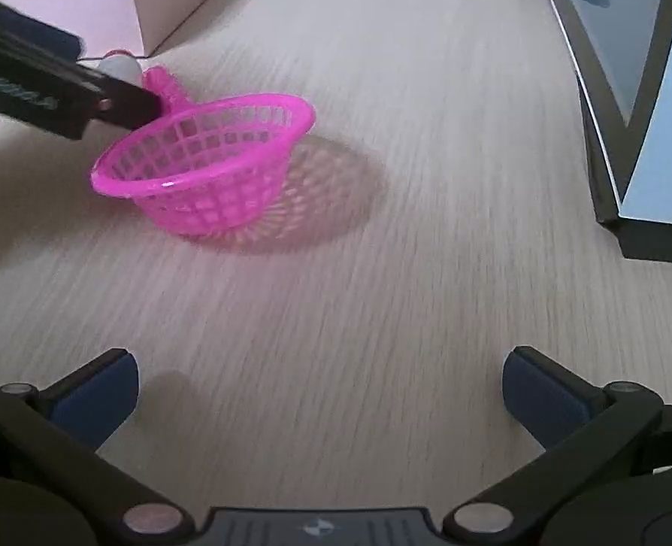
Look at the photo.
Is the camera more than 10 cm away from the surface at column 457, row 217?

yes

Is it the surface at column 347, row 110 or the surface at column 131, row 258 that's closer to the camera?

surface at column 131, row 258

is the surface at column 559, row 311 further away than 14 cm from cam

yes

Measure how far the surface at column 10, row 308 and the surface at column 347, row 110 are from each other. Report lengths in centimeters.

17

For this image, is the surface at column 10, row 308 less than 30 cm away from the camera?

yes

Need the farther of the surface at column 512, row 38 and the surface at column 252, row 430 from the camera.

surface at column 512, row 38

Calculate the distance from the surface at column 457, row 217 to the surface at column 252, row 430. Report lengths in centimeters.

11

